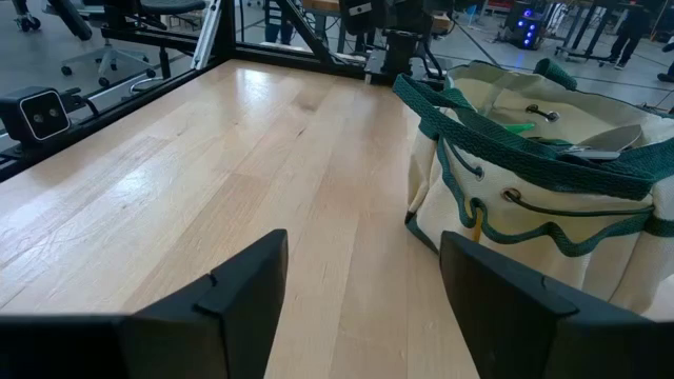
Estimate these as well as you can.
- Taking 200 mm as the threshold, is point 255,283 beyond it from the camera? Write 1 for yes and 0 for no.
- 0
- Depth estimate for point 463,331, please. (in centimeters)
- Depth: 9.0 cm.
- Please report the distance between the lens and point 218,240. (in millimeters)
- Estimated at 276 mm.
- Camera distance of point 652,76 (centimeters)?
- Roughly 420.1 cm from the viewpoint.
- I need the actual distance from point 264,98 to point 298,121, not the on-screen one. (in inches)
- 3.8 in or so.
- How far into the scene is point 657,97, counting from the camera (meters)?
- Approximately 3.535 m.
